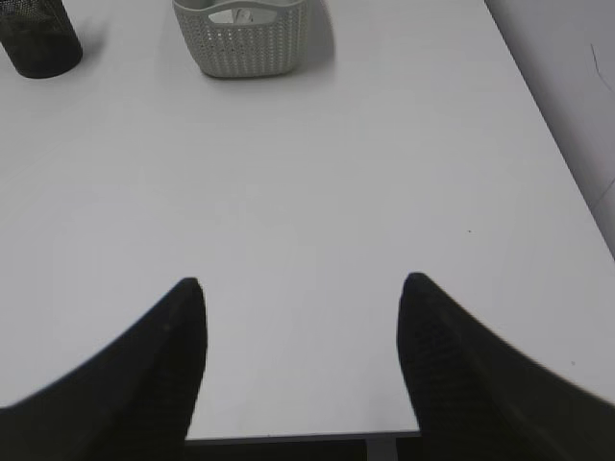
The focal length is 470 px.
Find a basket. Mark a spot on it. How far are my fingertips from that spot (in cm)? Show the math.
Where the fingertips would meet: pixel (304, 311), depth ≈ 12.1 cm
Basket: pixel (237, 38), depth ≈ 48.8 cm
Forward = object depth - fingertip depth = 48.8 - 12.1 = 36.7 cm
Right of the fingertips ≈ -7.3 cm
Down from the fingertips ≈ -20.5 cm
Straight-line distance = sqrt(forward^2 + right^2 + down^2) = sqrt(36.7^2 + (-7.3)^2 + (-20.5)^2) = 42.7 cm
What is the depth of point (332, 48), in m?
0.56
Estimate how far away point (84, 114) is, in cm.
50.1
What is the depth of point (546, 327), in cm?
34.8
